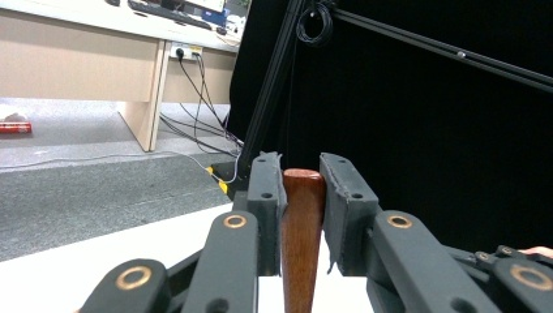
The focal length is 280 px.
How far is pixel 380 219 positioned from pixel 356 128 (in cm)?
126.5

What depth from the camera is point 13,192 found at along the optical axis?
1179 mm

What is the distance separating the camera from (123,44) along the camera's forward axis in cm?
131.4

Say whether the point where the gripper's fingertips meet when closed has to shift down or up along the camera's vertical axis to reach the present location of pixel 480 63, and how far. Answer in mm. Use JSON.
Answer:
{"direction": "up", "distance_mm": 318}

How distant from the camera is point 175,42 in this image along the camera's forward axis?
1433mm

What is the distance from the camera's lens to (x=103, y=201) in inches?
50.80

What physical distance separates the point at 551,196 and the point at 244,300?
120.6 cm

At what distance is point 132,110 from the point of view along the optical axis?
1.801m

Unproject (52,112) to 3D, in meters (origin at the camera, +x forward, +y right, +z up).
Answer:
(1.755, -1.396, 0.277)

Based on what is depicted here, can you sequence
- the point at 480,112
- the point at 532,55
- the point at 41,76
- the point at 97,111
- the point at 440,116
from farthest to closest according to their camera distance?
the point at 97,111 → the point at 41,76 → the point at 440,116 → the point at 480,112 → the point at 532,55

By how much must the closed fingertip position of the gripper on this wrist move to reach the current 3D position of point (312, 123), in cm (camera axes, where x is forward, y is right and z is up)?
(132.3, 17.7, 17.9)

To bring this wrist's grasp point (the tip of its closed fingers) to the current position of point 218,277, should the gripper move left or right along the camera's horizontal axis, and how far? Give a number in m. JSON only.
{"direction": "left", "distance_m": 0.020}

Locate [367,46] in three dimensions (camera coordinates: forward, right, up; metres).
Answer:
(1.192, 0.387, 0.469)

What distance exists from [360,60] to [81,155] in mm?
1495

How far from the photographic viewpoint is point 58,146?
1.505 metres

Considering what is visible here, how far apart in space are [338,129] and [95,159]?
1288 millimetres

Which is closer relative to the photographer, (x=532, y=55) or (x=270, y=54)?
(x=532, y=55)

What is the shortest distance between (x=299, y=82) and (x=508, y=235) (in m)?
1.054

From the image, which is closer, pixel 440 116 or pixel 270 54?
pixel 440 116

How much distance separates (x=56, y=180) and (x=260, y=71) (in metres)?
1.115

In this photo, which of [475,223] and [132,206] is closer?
[475,223]

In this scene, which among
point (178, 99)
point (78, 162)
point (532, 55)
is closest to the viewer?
point (532, 55)

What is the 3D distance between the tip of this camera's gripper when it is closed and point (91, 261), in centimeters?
38.1

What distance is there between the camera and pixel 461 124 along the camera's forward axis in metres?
1.006

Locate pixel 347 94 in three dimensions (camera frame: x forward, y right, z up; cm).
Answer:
(128.3, 32.7, 28.4)

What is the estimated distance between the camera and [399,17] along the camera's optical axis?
42.95 inches

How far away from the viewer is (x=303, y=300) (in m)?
0.107
